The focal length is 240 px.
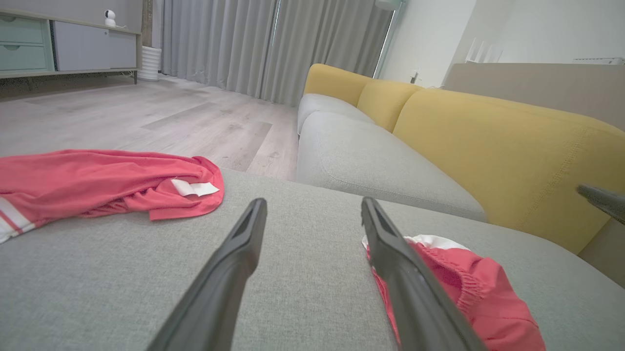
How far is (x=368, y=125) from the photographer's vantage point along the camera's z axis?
4.741 feet

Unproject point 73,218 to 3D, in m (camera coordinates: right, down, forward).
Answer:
(-0.255, 0.034, 0.243)

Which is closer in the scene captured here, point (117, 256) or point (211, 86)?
point (117, 256)

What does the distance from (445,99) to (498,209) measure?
703 mm

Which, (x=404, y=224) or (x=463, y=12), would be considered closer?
(x=404, y=224)

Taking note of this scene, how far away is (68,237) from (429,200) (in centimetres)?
73.3

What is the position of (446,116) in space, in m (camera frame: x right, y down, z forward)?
(0.637, -0.334, 1.129)

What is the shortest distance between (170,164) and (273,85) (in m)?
3.511

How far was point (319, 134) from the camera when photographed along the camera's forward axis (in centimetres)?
102.6

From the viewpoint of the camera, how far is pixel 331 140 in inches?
36.04

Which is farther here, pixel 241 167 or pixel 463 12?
pixel 463 12

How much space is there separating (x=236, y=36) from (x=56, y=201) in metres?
3.761

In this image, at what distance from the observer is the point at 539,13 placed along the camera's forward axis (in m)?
1.344

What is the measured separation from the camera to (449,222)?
47.7 cm

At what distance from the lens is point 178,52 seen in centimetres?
330.8

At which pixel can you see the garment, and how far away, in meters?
(468, 287), 0.200 meters

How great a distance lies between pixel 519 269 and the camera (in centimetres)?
36.5

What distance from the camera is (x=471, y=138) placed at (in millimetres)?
928
